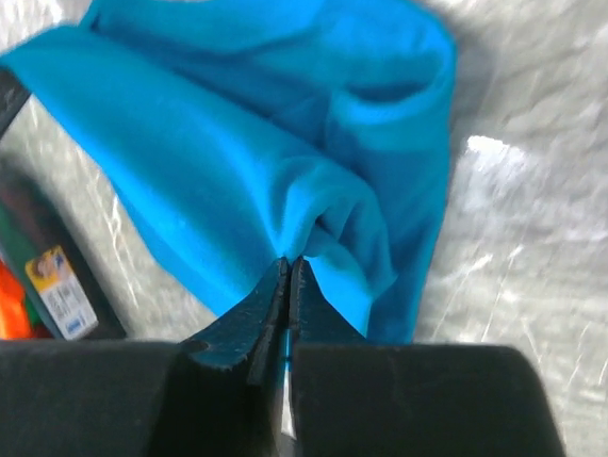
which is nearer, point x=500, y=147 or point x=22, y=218 point x=500, y=147
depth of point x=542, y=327 7.5 inches
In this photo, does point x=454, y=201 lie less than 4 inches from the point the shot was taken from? no
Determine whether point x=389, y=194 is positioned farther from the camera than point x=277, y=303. yes
